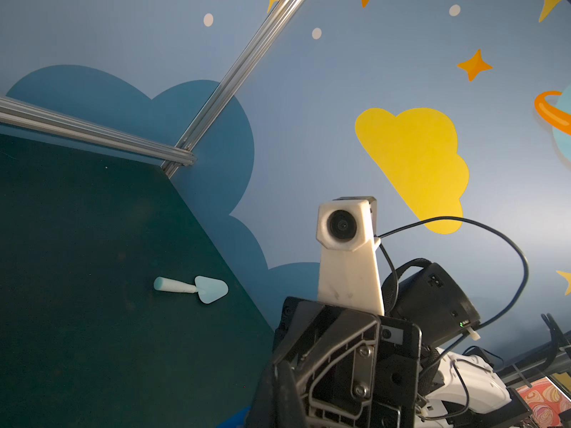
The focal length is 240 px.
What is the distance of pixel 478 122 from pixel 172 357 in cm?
78.8

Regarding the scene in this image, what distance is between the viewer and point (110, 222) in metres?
0.50

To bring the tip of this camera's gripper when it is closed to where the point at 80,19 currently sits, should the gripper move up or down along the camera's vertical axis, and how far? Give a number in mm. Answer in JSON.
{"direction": "up", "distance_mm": 358}

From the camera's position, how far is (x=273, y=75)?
2.344ft

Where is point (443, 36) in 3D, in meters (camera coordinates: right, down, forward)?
(0.352, -0.366, 0.593)

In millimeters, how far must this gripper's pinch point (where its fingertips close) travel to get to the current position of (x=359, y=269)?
105

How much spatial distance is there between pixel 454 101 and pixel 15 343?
0.88 metres

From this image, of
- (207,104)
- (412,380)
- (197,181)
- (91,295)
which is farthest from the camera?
(197,181)

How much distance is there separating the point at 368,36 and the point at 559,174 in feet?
1.66

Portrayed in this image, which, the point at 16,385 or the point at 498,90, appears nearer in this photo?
the point at 16,385

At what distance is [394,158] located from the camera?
2.072 ft

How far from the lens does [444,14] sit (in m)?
0.59

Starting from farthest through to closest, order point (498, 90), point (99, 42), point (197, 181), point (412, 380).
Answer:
point (197, 181) → point (498, 90) → point (99, 42) → point (412, 380)

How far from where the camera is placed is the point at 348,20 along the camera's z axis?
651mm

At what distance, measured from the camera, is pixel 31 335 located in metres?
0.29

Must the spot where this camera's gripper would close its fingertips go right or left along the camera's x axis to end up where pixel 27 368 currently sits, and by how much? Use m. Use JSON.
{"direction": "left", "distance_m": 0.313}

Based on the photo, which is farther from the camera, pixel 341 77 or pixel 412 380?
pixel 341 77

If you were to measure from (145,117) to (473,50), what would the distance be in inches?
30.61

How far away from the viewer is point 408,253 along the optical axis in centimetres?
62.9

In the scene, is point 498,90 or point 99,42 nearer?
point 99,42

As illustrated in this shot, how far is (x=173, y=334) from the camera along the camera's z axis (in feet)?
1.44

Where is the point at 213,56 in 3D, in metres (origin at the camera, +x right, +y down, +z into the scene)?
(-0.188, -0.374, 0.645)

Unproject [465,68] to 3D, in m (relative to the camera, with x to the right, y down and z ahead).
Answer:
(0.397, -0.297, 0.582)

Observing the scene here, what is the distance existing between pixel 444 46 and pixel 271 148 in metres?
0.46

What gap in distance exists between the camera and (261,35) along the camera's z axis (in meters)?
0.69

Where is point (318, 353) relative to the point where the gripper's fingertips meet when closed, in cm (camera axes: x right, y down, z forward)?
(2.4, 1.7, 4.6)

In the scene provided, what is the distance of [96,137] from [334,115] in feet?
1.86
